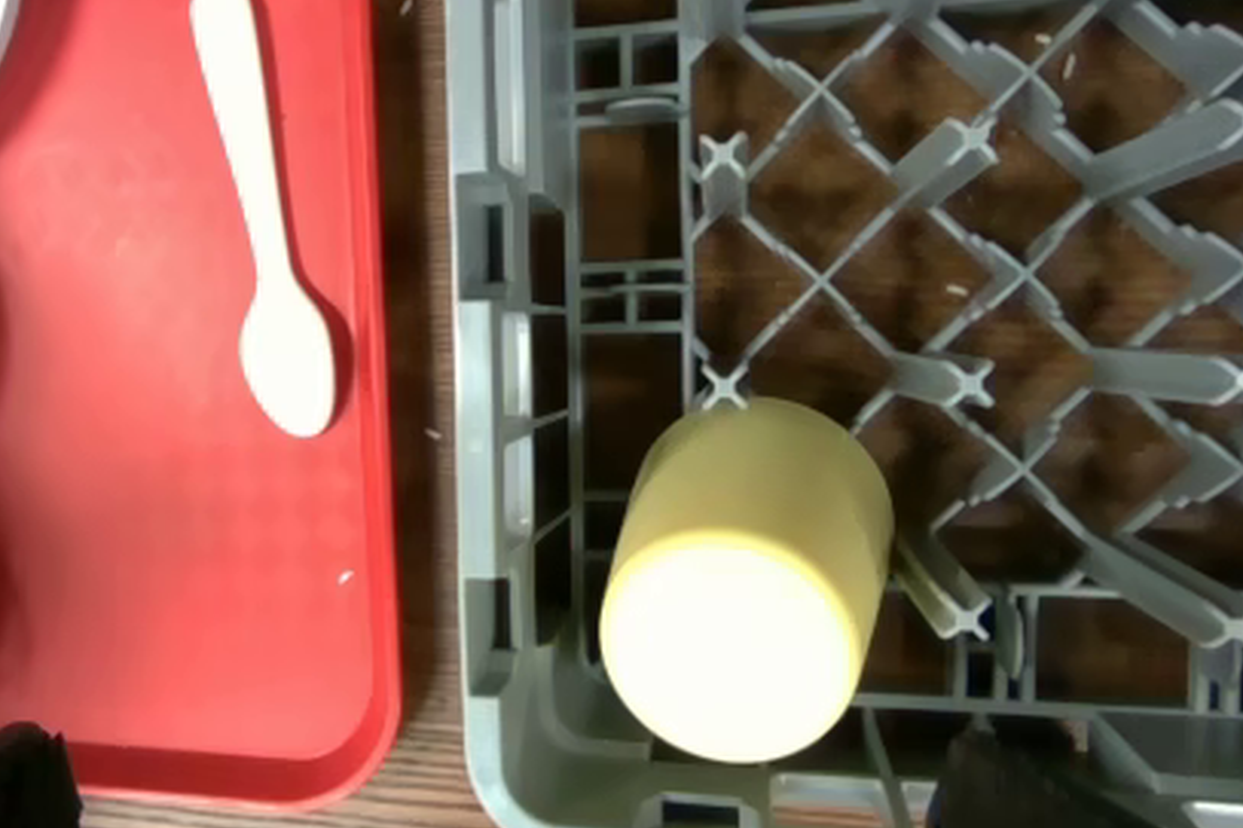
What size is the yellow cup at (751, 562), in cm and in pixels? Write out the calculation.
True size ≈ 8.6 cm
Edge pixels: (699, 755), (795, 405)
Apparent size = √((795 - 699)² + (755 - 405)²) = 363 px
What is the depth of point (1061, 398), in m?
0.29
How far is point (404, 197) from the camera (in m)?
0.34
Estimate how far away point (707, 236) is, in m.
0.31
